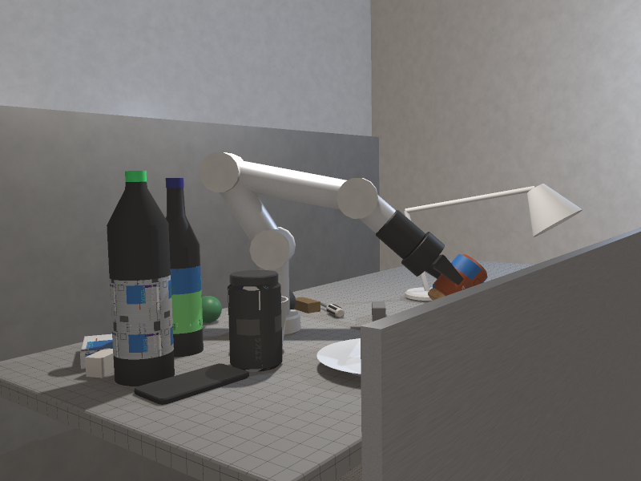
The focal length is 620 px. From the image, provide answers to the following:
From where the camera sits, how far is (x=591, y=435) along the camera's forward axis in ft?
3.468

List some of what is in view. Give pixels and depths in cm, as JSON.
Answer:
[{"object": "jar", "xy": [255, 320], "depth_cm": 93.9}, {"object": "bottle", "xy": [183, 274], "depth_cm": 103.2}, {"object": "screwdriver", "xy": [334, 310], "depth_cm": 131.2}, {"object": "block", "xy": [99, 364], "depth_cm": 93.3}]

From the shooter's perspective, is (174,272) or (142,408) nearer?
(142,408)

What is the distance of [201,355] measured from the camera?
1.048 meters

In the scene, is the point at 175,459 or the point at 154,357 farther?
the point at 154,357

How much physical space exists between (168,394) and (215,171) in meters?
0.461

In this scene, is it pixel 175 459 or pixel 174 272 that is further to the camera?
pixel 174 272

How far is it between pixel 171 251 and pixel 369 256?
1.434 metres

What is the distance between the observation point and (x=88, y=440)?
4.781 feet

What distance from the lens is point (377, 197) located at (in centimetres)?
112.7

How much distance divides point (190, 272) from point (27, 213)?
19.90 inches

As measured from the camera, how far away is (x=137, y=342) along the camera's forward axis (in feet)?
2.914

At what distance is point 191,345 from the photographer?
1.049 m

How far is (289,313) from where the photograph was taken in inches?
47.40

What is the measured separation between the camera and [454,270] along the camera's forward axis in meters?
1.122

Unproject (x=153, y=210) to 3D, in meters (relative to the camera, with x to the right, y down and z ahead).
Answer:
(-0.243, -0.044, 0.896)

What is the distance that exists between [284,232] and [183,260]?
0.753ft

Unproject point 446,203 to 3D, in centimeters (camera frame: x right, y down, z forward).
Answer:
(29.9, -8.8, 146.1)
